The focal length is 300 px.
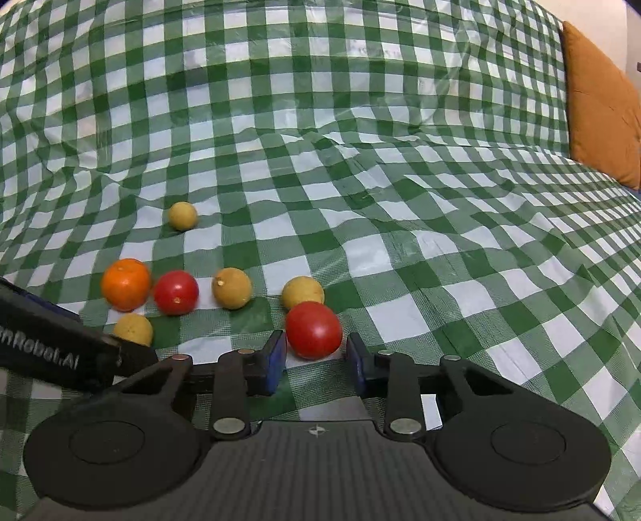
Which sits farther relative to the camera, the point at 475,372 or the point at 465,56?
the point at 465,56

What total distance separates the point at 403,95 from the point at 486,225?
27.9 centimetres

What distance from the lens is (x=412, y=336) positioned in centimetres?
17.0

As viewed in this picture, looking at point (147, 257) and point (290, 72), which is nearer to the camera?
point (147, 257)

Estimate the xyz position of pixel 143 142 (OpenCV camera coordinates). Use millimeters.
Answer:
(-249, -180, 345)

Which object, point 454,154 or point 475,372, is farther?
point 454,154

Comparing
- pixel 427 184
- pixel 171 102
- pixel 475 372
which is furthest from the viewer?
pixel 171 102

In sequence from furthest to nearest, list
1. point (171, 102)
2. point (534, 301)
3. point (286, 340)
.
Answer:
point (171, 102) → point (534, 301) → point (286, 340)

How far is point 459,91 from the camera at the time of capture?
16.62 inches

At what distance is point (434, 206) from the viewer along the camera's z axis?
276mm

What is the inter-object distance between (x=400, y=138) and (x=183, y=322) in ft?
1.27

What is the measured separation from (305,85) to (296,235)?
0.916 feet

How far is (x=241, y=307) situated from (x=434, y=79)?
477mm

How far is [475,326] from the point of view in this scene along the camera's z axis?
0.17 meters

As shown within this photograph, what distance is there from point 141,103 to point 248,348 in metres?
0.39

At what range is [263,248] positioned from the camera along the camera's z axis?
0.735 ft

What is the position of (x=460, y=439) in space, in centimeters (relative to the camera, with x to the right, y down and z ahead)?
(2.9, 3.5, 4.9)

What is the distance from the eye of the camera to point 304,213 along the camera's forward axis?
261mm

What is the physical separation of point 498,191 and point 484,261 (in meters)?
0.17

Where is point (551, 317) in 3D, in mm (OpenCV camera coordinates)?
(176, 37, 173)

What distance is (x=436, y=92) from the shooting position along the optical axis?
1.366ft

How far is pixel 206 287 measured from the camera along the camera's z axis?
194mm

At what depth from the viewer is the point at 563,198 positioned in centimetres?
34.6
